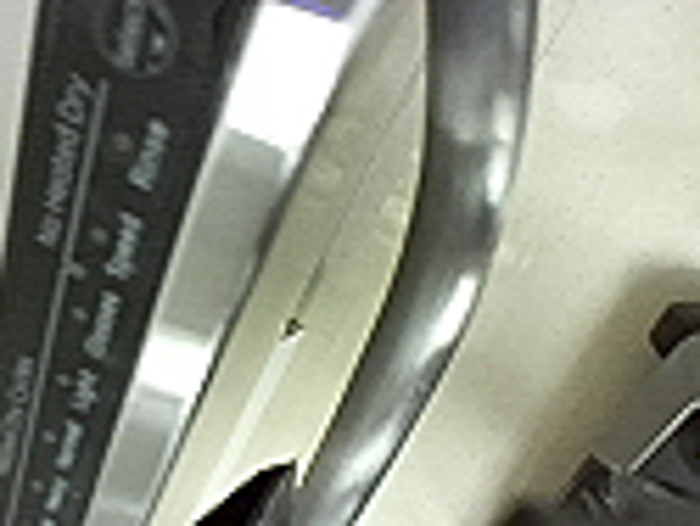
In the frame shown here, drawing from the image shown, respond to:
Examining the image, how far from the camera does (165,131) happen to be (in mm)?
135

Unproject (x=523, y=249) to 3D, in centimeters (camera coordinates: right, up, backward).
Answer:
(28.2, 2.3, -80.3)

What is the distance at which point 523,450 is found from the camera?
872 millimetres

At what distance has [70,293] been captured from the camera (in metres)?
0.167

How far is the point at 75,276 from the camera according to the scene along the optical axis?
0.165 meters

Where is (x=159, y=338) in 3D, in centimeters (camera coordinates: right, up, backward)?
(-5.9, -2.4, -16.3)

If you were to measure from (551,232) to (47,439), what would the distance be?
732 millimetres

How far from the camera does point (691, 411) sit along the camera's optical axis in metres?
0.471

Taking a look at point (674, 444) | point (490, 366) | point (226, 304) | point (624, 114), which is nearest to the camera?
point (226, 304)

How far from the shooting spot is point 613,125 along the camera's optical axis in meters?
0.710

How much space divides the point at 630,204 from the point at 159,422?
2.405 feet

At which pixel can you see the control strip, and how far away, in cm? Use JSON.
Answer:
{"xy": [75, 282], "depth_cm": 16.5}

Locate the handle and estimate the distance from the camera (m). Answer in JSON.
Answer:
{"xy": [456, 254], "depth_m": 0.146}

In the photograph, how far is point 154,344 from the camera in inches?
6.45

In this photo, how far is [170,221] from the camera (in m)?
0.147

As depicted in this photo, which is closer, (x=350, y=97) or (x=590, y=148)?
(x=350, y=97)

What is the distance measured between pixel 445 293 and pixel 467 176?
0.035 meters

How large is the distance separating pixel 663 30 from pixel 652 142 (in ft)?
0.490
